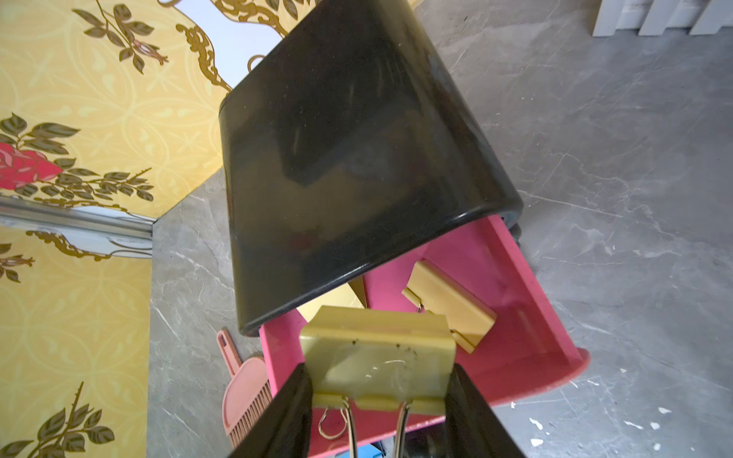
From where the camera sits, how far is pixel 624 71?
0.835 feet

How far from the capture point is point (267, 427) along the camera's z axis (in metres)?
0.061

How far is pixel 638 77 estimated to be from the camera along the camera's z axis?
0.248m

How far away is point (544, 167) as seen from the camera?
0.887ft

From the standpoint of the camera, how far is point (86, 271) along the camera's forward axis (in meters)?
0.563

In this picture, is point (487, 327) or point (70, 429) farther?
point (70, 429)

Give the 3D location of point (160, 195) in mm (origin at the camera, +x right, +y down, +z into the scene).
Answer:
(-501, -74, 603)

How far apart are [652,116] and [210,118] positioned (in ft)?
2.048

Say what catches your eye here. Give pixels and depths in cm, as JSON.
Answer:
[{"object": "pink hand brush", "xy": [246, 397], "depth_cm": 38.4}]

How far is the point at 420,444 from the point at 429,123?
0.701 ft

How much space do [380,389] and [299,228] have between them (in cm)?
10.5

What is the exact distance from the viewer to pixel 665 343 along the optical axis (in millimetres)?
206

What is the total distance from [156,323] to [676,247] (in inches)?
32.03

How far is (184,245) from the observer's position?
21.95 inches

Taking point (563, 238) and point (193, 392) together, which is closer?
point (563, 238)

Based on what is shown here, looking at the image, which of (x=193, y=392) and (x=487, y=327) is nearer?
(x=487, y=327)

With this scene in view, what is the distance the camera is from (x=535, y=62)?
295mm

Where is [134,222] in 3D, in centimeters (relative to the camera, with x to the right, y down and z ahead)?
(-60.2, -1.8, 64.5)
